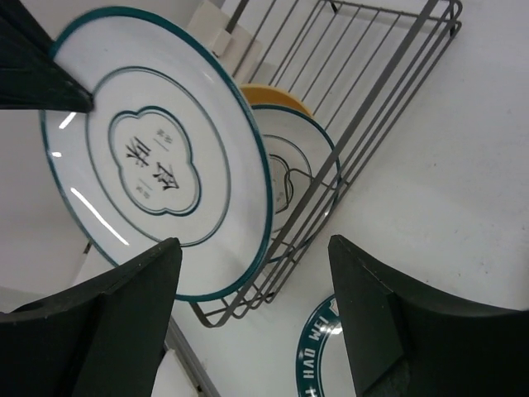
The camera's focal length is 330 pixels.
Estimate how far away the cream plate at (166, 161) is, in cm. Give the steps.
Real size ~ 17.3 cm
Edge pixels: (72, 21), (240, 284)
Size in the image = sqrt((240 - 72)**2 + (284 - 21)**2) = 312 px
Distance = focal length * real size / size in the image = 330 * 17.3 / 312 = 18.3 cm
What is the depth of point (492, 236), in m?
0.277
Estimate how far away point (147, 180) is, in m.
0.215
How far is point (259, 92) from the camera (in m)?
0.296
